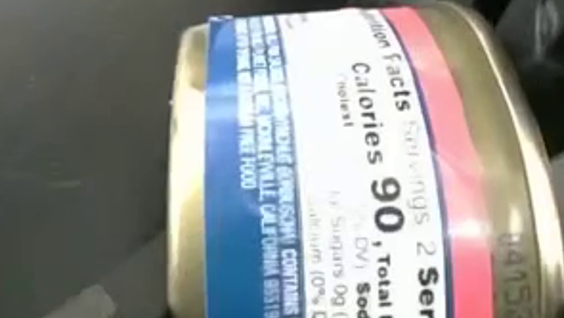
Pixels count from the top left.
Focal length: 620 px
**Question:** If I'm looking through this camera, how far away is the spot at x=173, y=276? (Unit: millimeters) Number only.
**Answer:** 70

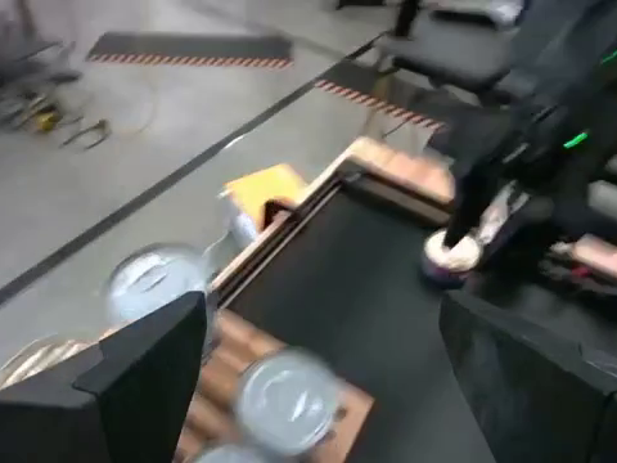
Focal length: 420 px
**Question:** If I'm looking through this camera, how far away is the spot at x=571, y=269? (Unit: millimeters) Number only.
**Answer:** 716

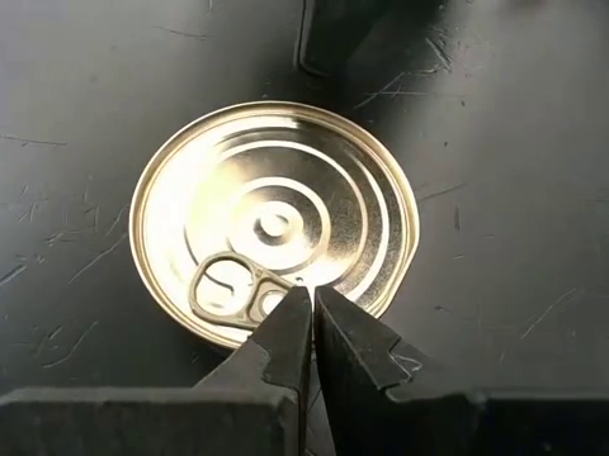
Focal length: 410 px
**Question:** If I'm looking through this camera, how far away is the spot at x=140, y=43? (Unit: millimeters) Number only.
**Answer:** 207

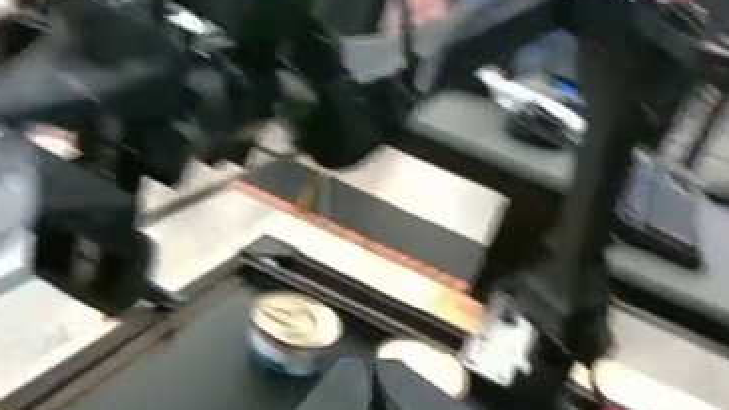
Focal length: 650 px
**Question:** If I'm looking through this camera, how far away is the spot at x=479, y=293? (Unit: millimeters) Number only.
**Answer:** 1060

